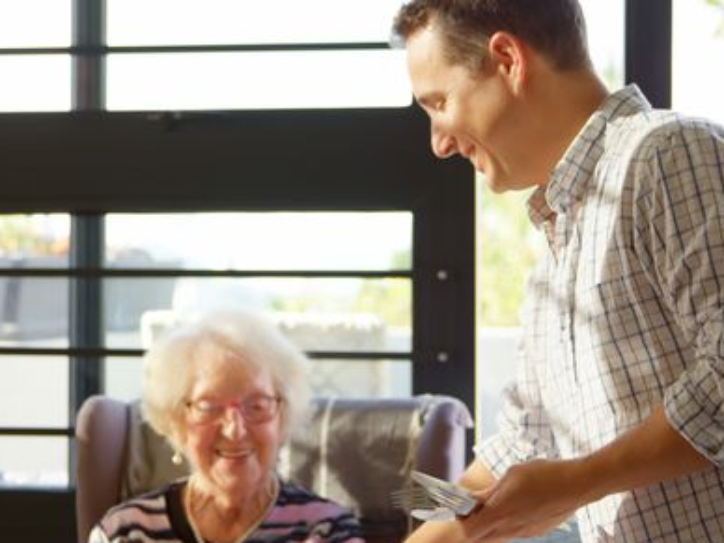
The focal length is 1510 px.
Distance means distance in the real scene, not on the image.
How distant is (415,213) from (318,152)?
25 cm

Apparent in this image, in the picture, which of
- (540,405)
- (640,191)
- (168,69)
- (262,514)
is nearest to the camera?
(640,191)

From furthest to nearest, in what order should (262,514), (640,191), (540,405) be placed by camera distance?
(262,514), (540,405), (640,191)

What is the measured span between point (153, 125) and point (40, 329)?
0.54 meters

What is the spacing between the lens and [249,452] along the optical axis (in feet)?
9.18

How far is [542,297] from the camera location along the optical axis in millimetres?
1648

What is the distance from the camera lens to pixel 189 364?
9.36 feet

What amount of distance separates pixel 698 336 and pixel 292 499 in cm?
155

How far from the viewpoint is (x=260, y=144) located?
3333 millimetres

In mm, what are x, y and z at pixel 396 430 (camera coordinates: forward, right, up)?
(2924, 67, -307)

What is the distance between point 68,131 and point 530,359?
191 cm

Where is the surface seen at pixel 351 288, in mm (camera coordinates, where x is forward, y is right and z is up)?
(3326, -23, -37)

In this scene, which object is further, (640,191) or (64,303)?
(64,303)

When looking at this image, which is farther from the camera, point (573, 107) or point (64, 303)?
point (64, 303)

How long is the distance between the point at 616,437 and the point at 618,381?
0.18ft

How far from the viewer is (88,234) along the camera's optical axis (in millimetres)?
3424

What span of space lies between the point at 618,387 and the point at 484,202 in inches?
73.2

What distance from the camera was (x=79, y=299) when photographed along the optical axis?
3.45 metres

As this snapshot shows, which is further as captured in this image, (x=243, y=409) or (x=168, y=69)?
(x=168, y=69)

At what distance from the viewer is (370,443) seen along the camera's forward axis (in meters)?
2.92

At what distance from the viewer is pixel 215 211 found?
3.36m

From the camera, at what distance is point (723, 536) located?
4.62 feet

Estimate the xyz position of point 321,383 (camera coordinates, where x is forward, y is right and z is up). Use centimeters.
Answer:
(333, -9, -25)
